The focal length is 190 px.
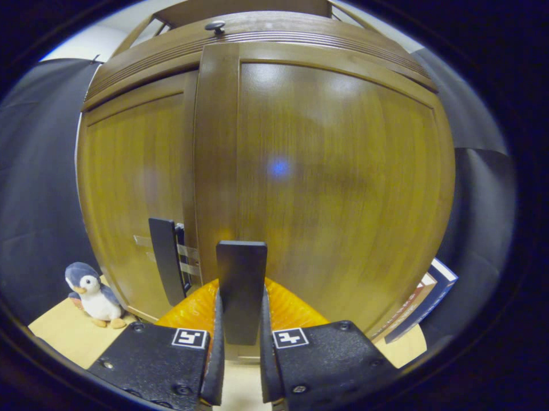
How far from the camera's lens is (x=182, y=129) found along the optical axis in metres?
0.146

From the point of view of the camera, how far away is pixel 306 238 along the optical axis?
0.532 ft

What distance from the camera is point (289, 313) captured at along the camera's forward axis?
88mm

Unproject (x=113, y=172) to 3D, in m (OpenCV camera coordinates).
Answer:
(-0.199, -0.051, 0.161)

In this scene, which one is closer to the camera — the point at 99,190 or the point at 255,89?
the point at 255,89

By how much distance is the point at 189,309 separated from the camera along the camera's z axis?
84mm

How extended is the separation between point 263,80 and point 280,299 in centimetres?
20.4

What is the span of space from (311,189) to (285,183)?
0.023 m

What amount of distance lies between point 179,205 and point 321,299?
0.644ft

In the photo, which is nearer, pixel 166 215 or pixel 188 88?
pixel 188 88

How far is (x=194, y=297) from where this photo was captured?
0.100 meters

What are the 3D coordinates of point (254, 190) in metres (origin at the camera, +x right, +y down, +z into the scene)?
(-0.017, -0.015, 0.155)

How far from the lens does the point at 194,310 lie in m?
0.084

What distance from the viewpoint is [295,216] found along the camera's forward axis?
158 millimetres

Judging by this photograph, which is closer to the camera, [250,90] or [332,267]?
[250,90]

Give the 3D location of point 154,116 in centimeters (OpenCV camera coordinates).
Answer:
(-12.3, -11.2, 14.3)

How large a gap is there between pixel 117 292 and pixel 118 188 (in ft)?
0.933

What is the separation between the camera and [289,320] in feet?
0.266

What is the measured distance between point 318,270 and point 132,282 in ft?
0.977

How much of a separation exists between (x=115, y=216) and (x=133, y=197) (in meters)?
0.057

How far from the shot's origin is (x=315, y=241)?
162mm
